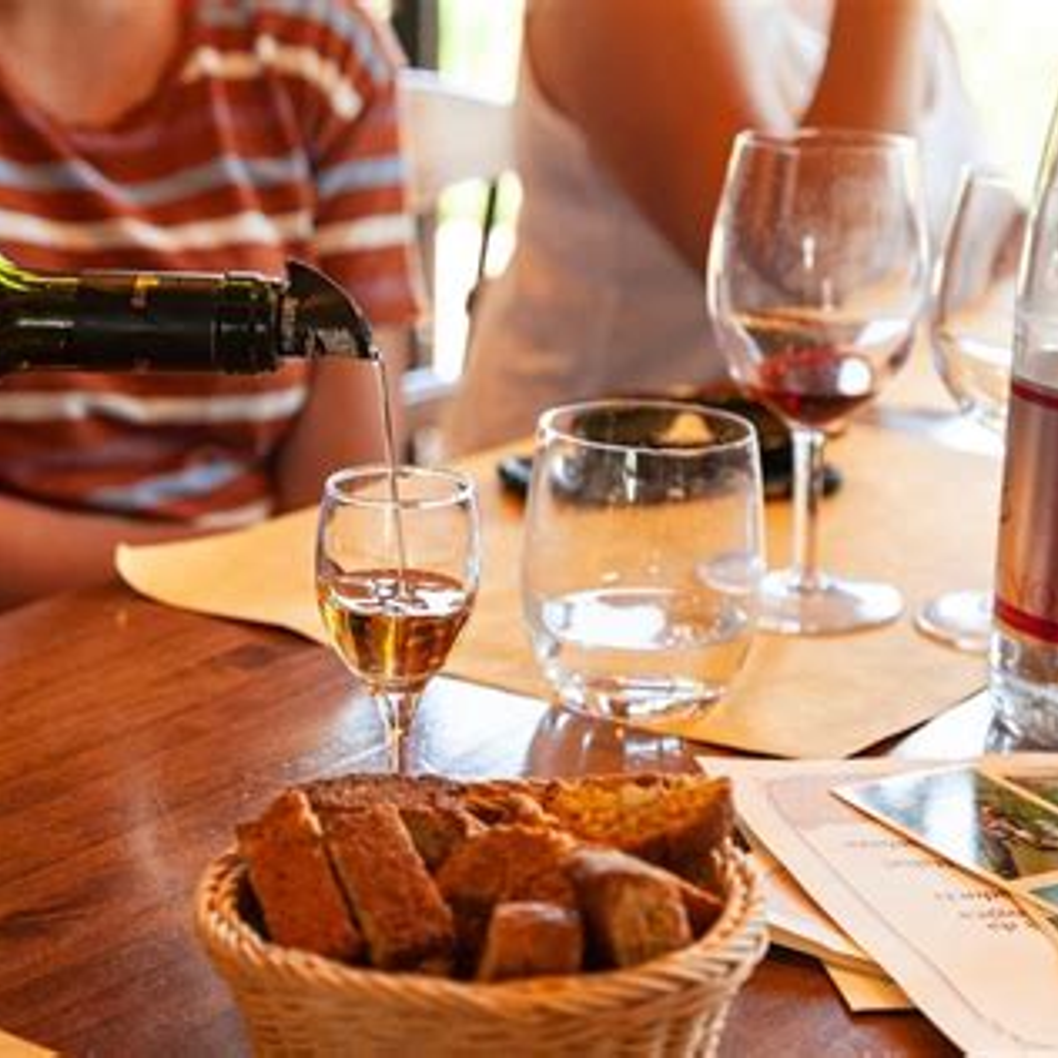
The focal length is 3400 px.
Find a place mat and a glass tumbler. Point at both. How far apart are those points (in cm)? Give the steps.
Place mat: pixel (781, 677), depth ≈ 130.1 cm
Glass tumbler: pixel (641, 557), depth ≈ 125.0 cm
Difference in the image plane ≈ 7.4 cm
Depth difference = 130.1 − 125.0 = 5.1 cm
Straight-line distance = √(difference in the image plane² + depth difference²) = √(7.4² + 5.1²) = 9.0 cm
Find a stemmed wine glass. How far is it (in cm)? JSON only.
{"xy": [815, 319], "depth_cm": 139.6}
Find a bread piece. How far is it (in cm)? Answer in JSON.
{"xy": [644, 815], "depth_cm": 99.8}
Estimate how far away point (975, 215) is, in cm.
143.6
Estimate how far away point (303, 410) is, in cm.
179.2
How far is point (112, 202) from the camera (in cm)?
171.3
